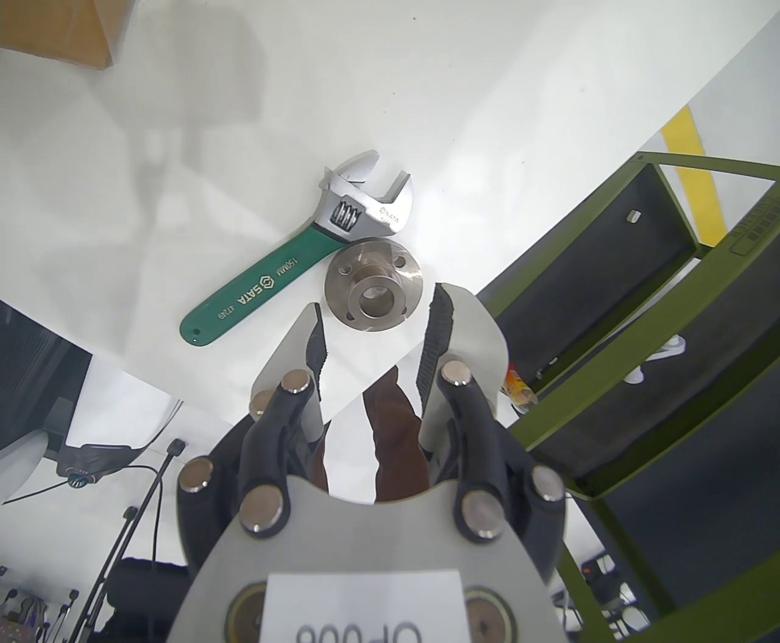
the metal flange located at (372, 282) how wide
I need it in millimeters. 54
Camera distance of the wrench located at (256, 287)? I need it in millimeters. 157
